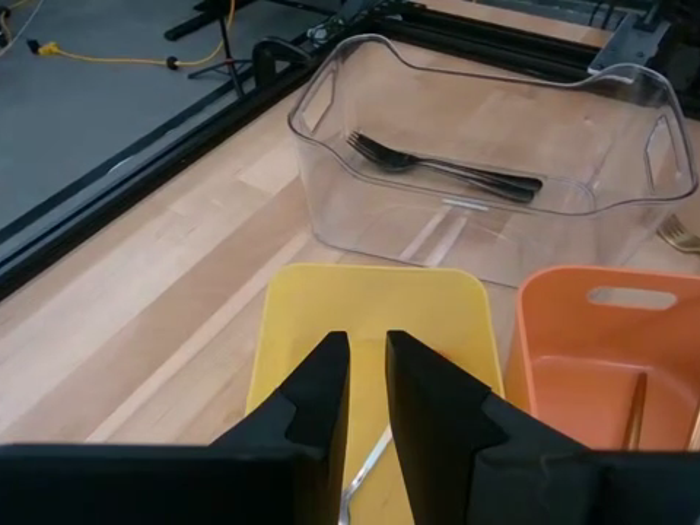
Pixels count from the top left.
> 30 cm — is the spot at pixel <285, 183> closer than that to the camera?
No
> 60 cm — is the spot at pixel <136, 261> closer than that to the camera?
Yes
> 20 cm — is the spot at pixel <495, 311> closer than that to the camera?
No
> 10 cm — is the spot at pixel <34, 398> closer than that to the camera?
No
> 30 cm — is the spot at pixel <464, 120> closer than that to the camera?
No
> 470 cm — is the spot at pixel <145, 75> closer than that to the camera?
Yes
